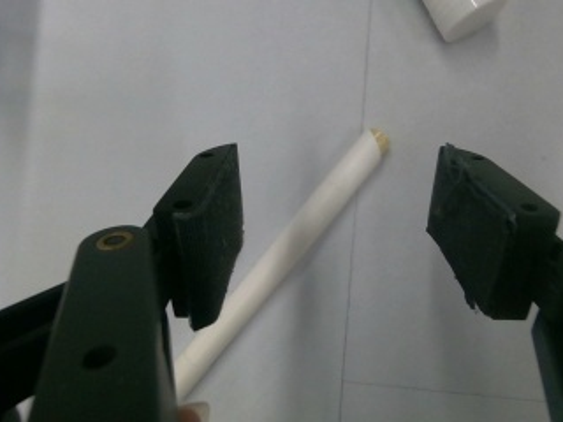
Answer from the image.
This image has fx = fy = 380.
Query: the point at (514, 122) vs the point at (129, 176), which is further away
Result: point at (129, 176)
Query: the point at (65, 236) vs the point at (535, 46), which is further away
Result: point at (65, 236)
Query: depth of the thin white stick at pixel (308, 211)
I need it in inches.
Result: 6.1
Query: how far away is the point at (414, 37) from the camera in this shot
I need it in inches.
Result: 6.3
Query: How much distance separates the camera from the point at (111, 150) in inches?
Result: 7.0
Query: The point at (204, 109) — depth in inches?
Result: 6.8
